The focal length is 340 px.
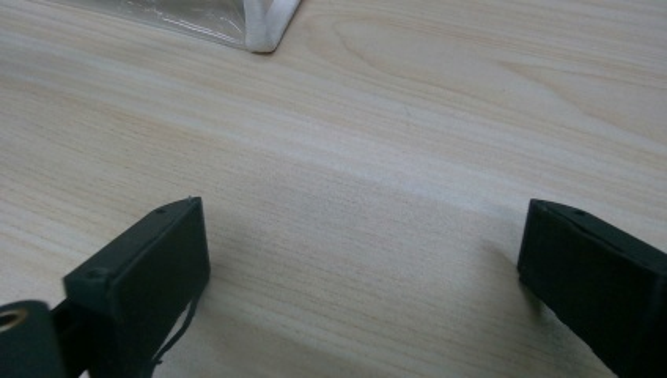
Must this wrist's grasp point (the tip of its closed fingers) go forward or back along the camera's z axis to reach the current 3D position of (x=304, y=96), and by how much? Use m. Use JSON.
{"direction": "forward", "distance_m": 0.019}

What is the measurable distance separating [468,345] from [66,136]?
0.490 ft

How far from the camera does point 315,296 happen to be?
0.320 feet

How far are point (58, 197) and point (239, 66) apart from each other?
3.09 inches

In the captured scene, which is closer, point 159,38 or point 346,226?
point 346,226

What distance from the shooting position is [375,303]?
0.097 meters

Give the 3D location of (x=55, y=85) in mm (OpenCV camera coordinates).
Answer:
(-109, -40, 133)

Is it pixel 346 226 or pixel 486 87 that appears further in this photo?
pixel 486 87

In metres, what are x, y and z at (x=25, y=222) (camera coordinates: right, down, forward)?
(-0.097, 0.011, 0.107)

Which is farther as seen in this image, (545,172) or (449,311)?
(545,172)

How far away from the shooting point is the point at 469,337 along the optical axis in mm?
93

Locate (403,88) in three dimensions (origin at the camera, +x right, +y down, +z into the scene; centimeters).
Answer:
(2.8, -3.9, 13.4)

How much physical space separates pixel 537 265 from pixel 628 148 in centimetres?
7.7

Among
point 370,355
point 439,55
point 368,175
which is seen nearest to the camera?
point 370,355

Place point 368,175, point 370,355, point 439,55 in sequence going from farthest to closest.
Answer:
1. point 439,55
2. point 368,175
3. point 370,355

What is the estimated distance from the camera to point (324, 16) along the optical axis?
0.501 ft

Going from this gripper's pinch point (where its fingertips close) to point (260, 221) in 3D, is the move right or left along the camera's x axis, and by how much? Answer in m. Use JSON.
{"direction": "left", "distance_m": 0.032}

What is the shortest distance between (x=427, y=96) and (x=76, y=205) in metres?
0.128

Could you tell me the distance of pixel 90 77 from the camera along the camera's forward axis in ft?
0.444

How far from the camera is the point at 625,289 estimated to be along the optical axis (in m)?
0.061

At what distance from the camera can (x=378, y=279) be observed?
3.94 inches

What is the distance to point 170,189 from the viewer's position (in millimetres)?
113

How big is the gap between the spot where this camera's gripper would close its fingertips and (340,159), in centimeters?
1.9

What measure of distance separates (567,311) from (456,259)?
1.29 inches

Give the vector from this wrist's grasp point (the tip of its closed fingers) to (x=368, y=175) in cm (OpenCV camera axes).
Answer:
(0.3, -1.1, 0.3)

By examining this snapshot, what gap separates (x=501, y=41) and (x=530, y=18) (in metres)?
0.023

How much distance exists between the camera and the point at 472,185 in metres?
0.114
